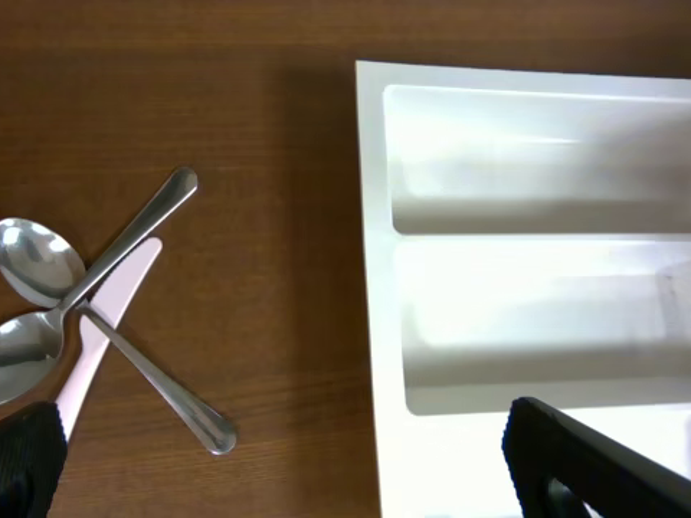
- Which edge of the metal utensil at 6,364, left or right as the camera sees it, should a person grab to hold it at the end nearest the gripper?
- right
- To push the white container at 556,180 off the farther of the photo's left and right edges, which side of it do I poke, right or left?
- right
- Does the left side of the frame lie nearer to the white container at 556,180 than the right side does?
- no
